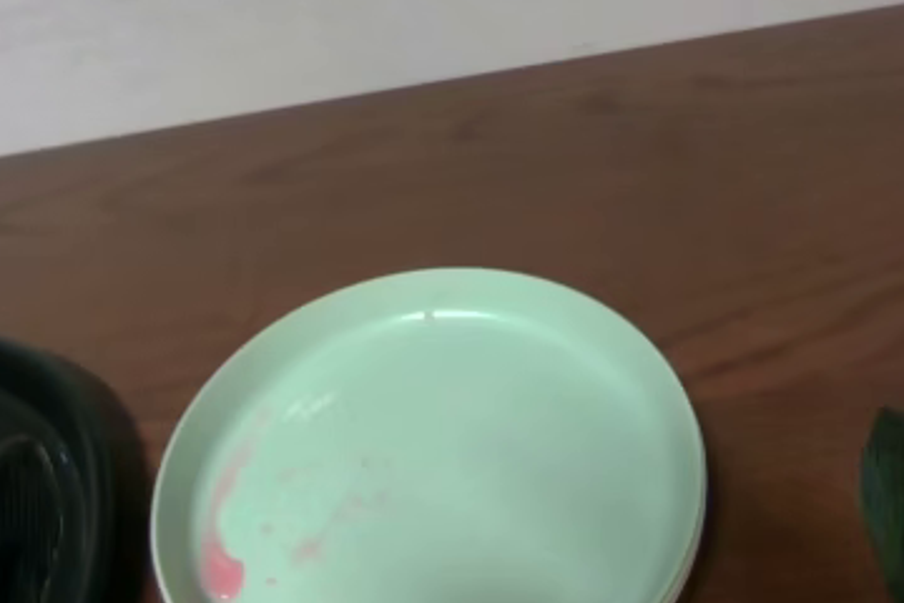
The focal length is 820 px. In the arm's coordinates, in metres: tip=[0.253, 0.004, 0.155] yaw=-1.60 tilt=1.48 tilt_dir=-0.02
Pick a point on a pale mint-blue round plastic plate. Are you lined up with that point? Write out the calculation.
Pale mint-blue round plastic plate: at (433, 471)
Going straight down, the gripper lands: below the image
Gap right in the image ≈ -0.028 m
Gap up in the image ≈ 0.145 m
Image right, in the arm's axes = (cos(yaw), sin(yaw)) = (cos(-1.60), sin(-1.60)) = (-0.029, -1.000)
Image up, in the arm's axes = (-sin(yaw), cos(yaw)) = (1.000, -0.029)
Move = gap right * image right + gap up * image up = -0.028 * (-0.029, -1.000) + 0.145 * (1.000, -0.029) = (0.146, 0.024) m
Goal = tip + move = (0.253, 0.004) + (0.146, 0.024) = (0.399, 0.028) m
Distance to move = sqrt(0.146^2 + 0.024^2) = 0.148 m
Lined up (within 0.02 m)? 0.148 >= 0.02, so no
